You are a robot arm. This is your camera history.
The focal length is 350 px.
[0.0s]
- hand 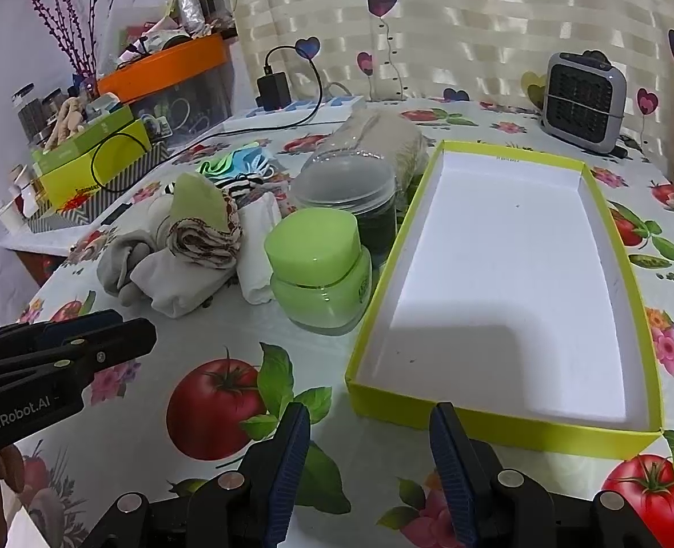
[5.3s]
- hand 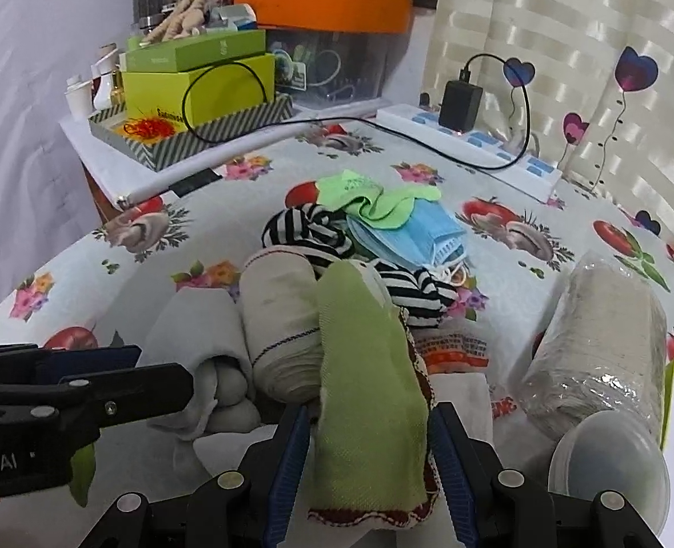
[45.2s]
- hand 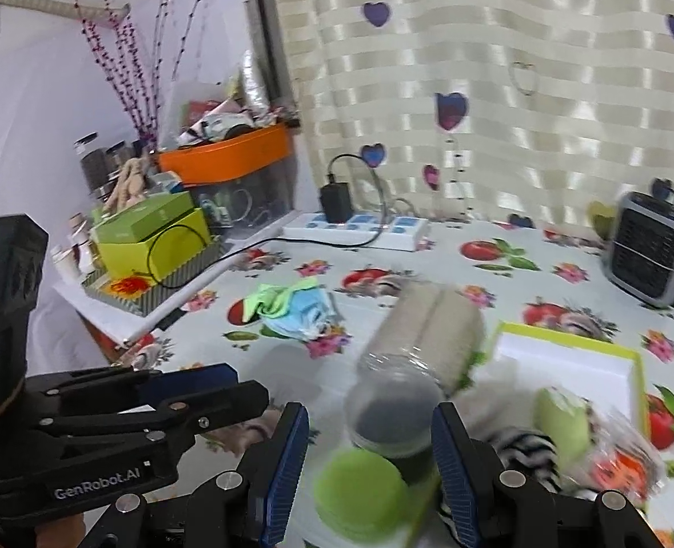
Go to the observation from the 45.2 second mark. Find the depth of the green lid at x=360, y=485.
17.3cm

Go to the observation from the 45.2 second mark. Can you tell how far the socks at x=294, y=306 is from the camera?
39.1cm

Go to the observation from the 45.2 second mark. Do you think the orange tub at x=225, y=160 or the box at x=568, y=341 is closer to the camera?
the box

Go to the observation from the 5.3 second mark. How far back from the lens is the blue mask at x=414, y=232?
23.7cm

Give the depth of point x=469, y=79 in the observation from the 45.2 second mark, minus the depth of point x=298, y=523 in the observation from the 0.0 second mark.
31.8cm

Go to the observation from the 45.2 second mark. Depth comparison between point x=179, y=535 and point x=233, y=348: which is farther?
point x=233, y=348

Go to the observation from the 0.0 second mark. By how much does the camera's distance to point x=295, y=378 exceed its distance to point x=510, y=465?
6.1cm

